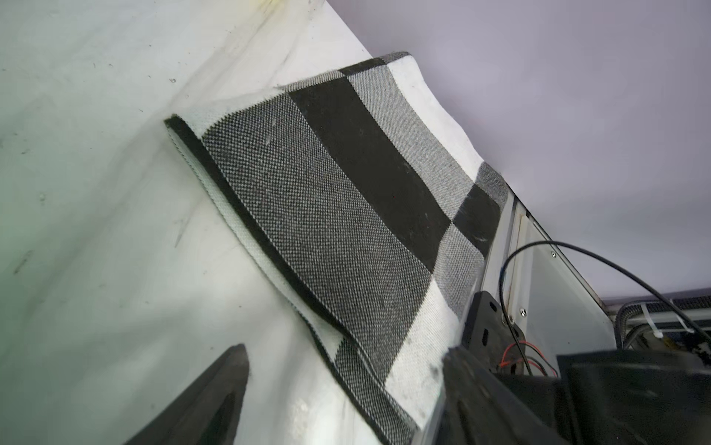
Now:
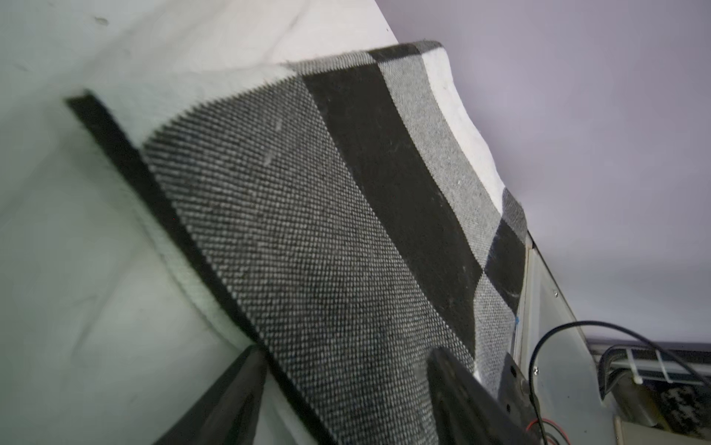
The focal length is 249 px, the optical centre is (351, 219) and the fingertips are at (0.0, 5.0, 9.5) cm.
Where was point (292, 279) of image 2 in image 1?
[288, 212]
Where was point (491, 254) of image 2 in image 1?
[461, 210]
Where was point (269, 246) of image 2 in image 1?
[273, 192]
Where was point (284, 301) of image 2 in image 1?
[284, 223]
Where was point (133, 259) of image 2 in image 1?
[198, 201]
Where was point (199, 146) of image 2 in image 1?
[229, 136]
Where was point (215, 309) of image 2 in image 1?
[242, 231]
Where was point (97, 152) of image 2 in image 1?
[179, 145]
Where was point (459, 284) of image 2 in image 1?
[419, 224]
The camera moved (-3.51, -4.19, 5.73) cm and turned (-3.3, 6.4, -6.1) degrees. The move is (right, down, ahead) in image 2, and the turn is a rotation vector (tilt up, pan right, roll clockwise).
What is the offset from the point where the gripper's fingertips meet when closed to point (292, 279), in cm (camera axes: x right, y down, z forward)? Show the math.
In image 1: (288, 212)
Lens distortion: small
Corrected for the turn = (288, 212) rotated by (3.3, -6.4, 6.1) degrees = (259, 189)
Shift in y = 189 - 279 = -90 px
Pixels from centre = 189 - 219 = -30 px
Depth = (focal length × move down - pixels from centre × move ahead) / shift = (249 × (-4.19) - (-30) × 5.73) / (-90) = (-1043.31 - (-171.9)) / (-90) = -871.41 / (-90) = 9.7 cm
Right of the camera = (x - centre x) × depth / focal length = (292 - 351) × 9.7 / 249 = -2.3 cm
Down from the camera = (y - centre y) × depth / focal length = (279 - 219) × 9.7 / 249 = 2.3 cm
Offset = (right, down, depth) - fingertips = (-2.3, 2.3, 9.7) - (0.0, 5.0, 9.5) = (-2.3, -2.7, 0.2) cm
Between the fingers? no
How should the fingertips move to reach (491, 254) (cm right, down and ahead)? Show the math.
In image 1: (461, 210)
Lens distortion: small
Corrected for the turn = (461, 210) rotated by (3.3, -6.4, 6.1) degrees = (431, 206)
Shift in x = 431 - 491 = -60 px
Pixels from centre = 431 - 351 = 80 px
Depth = (focal length × move right - pixels from centre × move ahead) / shift = (249 × (-3.51) - 80 × 5.73) / (-60) = (-873.99 - 458.4) / (-60) = -1332.39 / (-60) = 22.2 cm
Right of the camera = (x - centre x) × depth / focal length = (491 - 351) × 22.2 / 249 = 12.5 cm
Down from the camera = (y - centre y) × depth / focal length = (254 - 219) × 22.2 / 249 = 3.1 cm
Offset = (right, down, depth) - fingertips = (12.5, 3.1, 22.2) - (0.0, 5.0, 9.5) = (12.5, -1.9, 12.7) cm
Between the fingers? no
